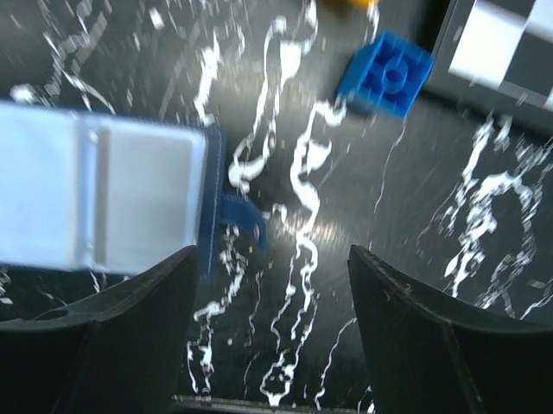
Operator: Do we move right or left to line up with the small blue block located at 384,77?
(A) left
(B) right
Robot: (B) right
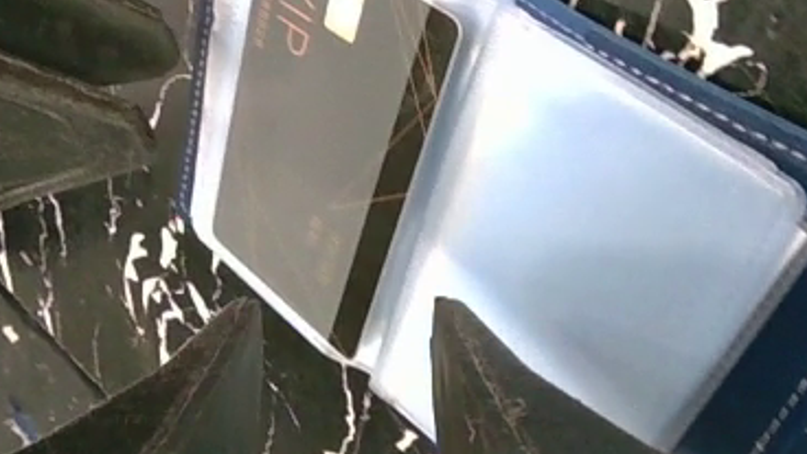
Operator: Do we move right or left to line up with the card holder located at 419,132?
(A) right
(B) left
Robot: (A) right
